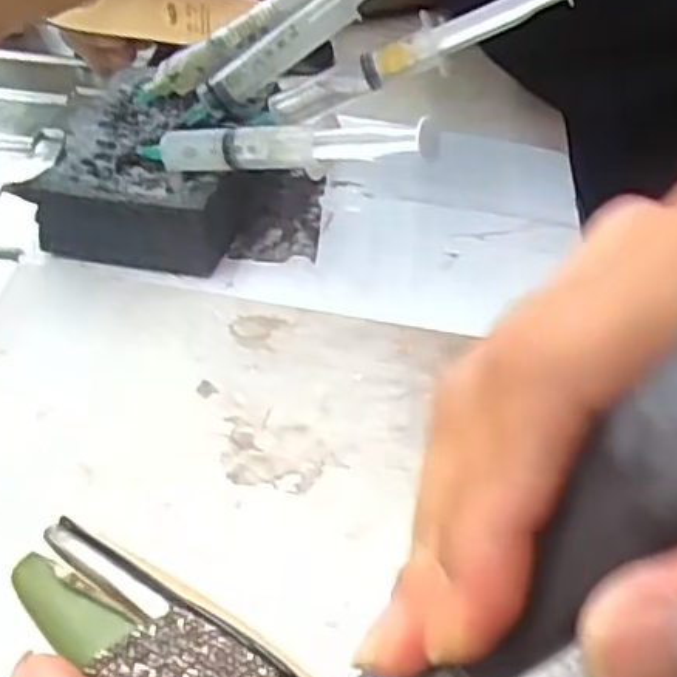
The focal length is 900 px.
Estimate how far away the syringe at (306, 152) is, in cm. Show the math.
Endpoints: (144, 157), (438, 144)
True size: about 11.8 cm
Size in pixels = sqrt((438 - 144)^2 + (157 - 144)^2) = 294 px
Distance = focal length * true size / size in pixels = 900 * 11.8 / 294 = 36.1 cm
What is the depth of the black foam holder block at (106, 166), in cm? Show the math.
Endpoints: (190, 100), (64, 257)
True size: about 9.3 cm
Size in pixels = sqrt((190 - 64)^2 + (257 - 100)^2) = 201 px
Distance = focal length * true size / size in pixels = 900 * 9.3 / 201 = 41.6 cm
